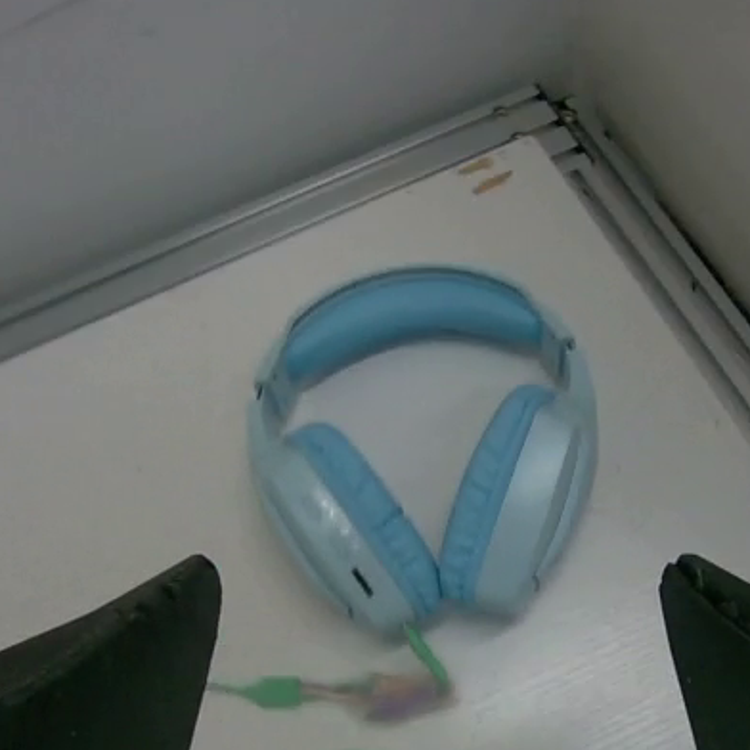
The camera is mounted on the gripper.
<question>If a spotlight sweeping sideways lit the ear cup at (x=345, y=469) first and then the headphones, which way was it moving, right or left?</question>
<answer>Right</answer>
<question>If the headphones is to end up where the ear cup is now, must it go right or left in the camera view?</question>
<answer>Left</answer>
